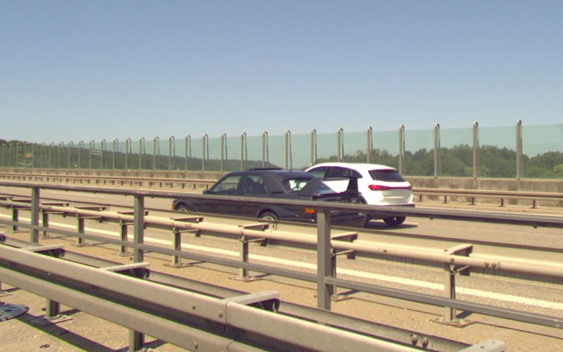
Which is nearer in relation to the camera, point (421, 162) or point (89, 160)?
point (421, 162)

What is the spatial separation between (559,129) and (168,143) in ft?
90.5

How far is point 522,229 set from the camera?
7093mm

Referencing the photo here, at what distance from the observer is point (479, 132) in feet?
82.6

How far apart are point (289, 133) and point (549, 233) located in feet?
89.3

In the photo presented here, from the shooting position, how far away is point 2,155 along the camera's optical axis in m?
65.3

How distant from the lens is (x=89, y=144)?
2000 inches

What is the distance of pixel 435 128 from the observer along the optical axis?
26.4 metres

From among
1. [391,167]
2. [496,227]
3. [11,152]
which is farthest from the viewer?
[11,152]

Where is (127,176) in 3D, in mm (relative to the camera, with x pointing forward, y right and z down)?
(46147, -11868, -56)

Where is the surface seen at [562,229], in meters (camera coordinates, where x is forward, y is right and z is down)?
(7.07, 3.55, 0.66)

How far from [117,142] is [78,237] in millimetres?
38932

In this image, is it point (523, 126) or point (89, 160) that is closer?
point (523, 126)

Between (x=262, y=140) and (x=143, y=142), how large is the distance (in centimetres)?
1400

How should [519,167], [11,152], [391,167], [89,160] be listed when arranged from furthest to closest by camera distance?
[11,152], [89,160], [519,167], [391,167]

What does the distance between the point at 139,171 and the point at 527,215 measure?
133 feet

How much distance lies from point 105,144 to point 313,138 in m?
24.1

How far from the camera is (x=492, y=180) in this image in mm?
7568

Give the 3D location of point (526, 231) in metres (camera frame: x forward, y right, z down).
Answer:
(7.05, 3.08, 0.68)

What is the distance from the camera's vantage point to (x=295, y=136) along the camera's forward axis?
33.2 meters

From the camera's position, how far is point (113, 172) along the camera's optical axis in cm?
4809

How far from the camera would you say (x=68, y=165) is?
53867 millimetres

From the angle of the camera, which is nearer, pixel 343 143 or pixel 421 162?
pixel 421 162
